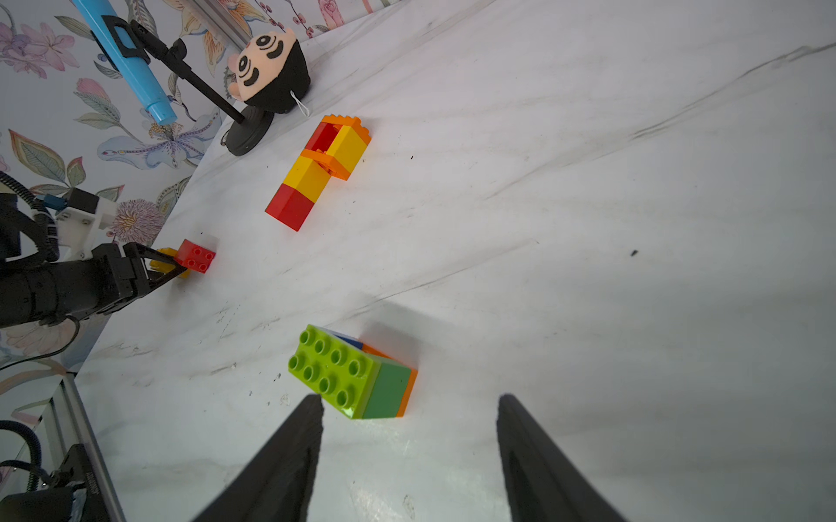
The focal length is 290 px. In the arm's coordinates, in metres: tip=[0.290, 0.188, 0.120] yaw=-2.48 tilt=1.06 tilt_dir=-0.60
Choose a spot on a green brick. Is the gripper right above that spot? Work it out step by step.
Green brick: pixel (393, 376)
Spot straight below the gripper: (495, 422)
Gap right in the picture ≈ -0.054 m
Gap up in the picture ≈ 0.025 m
Picture right, in the arm's axes = (cos(yaw), sin(yaw)) = (cos(-2.48), sin(-2.48)) = (-0.789, -0.614)
Picture up, in the arm's axes = (-sin(yaw), cos(yaw)) = (0.614, -0.789)
Move = gap right × picture right + gap up × picture up = -0.054 × (-0.789, -0.614) + 0.025 × (0.614, -0.789) = (0.058, 0.013) m
Target = tip + move = (0.290, 0.188) + (0.058, 0.013) = (0.348, 0.201) m
Distance to move = √(0.058² + 0.013²) = 0.059 m
Lined up (within 0.02 m)? 0.059 ≥ 0.02, so no
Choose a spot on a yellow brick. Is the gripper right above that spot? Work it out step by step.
Yellow brick: pixel (309, 178)
Spot straight below the gripper: (495, 422)
Gap right in the picture ≈ -0.177 m
Gap up in the picture ≈ 0.234 m
Picture right, in the arm's axes = (cos(yaw), sin(yaw)) = (cos(-2.48), sin(-2.48)) = (-0.789, -0.614)
Picture up, in the arm's axes = (-sin(yaw), cos(yaw)) = (0.614, -0.789)
Move = gap right × picture right + gap up × picture up = -0.177 × (-0.789, -0.614) + 0.234 × (0.614, -0.789) = (0.283, -0.076) m
Target = tip + move = (0.290, 0.188) + (0.283, -0.076) = (0.573, 0.112) m
Distance to move = √(0.283² + (-0.076)²) = 0.293 m
Lined up (within 0.02 m)? 0.293 ≥ 0.02, so no
